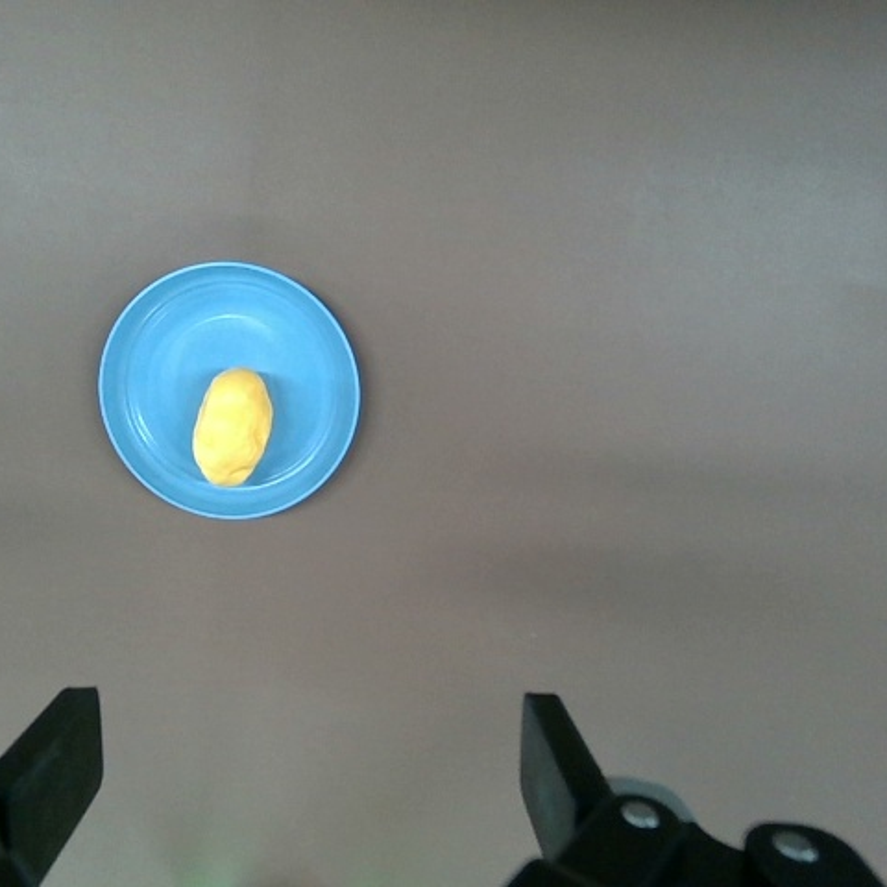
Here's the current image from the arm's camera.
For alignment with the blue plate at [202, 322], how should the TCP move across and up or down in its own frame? Jog 11.1cm left and 11.0cm up.
